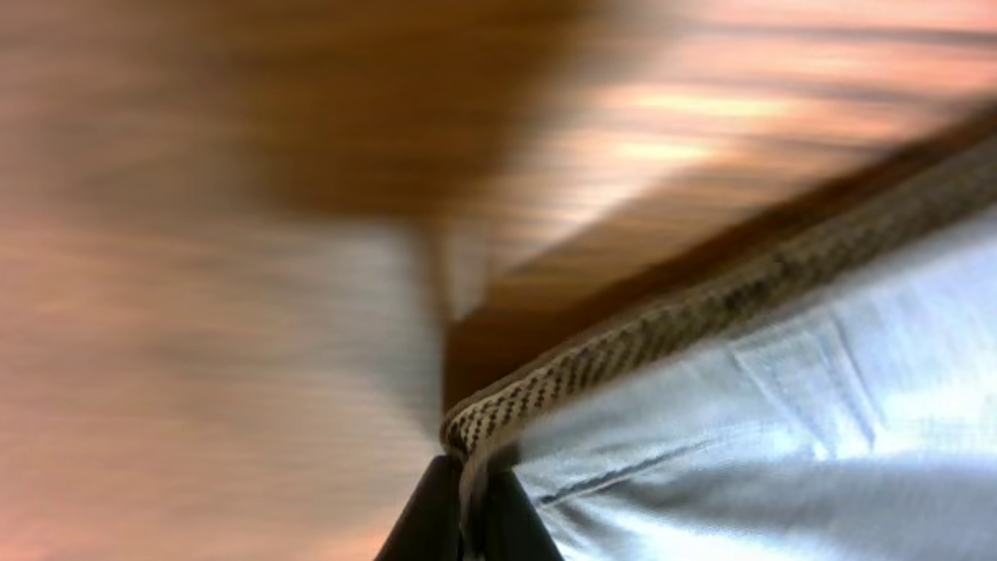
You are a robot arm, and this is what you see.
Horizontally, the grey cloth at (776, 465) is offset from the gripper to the right.
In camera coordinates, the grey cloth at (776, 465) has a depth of 4.2 inches.
